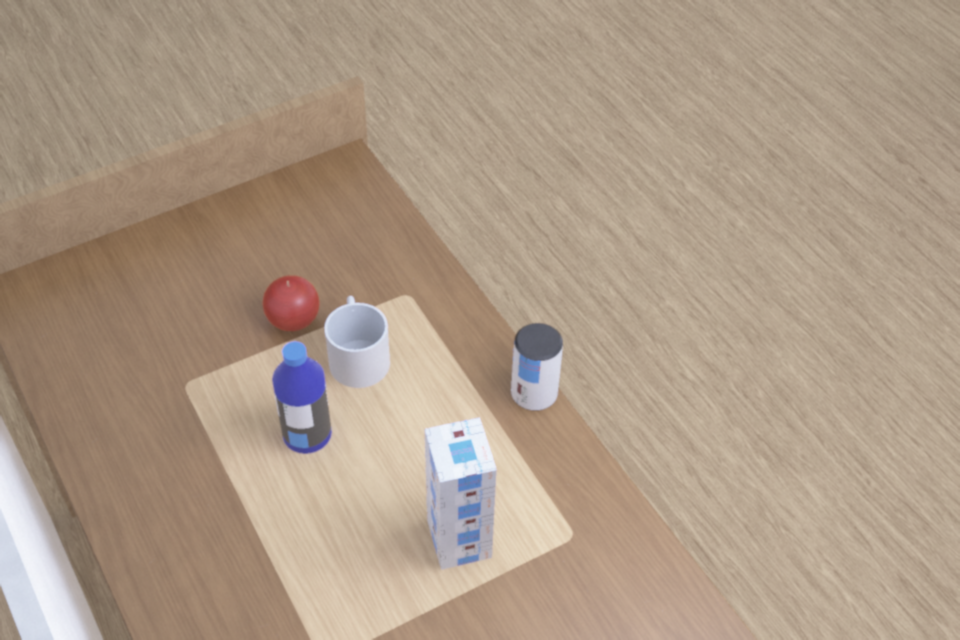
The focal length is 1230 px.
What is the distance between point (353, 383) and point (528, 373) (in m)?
0.258

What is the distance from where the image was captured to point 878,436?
8.340 feet

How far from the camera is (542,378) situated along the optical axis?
1.675m

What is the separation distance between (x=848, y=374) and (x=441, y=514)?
1448 millimetres

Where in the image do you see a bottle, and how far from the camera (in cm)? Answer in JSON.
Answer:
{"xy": [301, 401], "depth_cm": 159.0}

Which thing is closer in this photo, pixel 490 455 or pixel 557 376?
pixel 490 455

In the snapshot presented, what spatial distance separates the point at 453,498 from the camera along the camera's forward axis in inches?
56.99

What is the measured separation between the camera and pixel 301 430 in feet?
5.378

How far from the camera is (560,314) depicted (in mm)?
2738

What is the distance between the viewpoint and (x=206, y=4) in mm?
3439

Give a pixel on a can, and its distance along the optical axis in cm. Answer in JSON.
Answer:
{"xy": [536, 366], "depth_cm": 165.3}

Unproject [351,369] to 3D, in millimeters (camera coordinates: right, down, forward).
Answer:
(-180, 69, 1723)

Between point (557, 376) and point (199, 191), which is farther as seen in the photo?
point (199, 191)

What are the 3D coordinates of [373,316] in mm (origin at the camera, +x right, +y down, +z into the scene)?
(-152, -5, 1755)

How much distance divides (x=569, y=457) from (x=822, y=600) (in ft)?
2.860

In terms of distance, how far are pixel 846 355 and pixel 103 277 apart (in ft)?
5.226

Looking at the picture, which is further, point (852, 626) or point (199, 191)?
point (852, 626)

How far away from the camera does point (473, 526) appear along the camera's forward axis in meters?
1.510

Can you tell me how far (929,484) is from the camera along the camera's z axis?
2470 millimetres
